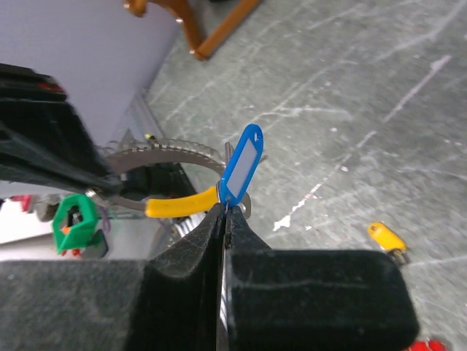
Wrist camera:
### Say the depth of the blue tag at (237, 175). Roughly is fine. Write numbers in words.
fourteen centimetres

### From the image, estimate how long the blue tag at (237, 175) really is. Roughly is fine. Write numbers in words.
five centimetres

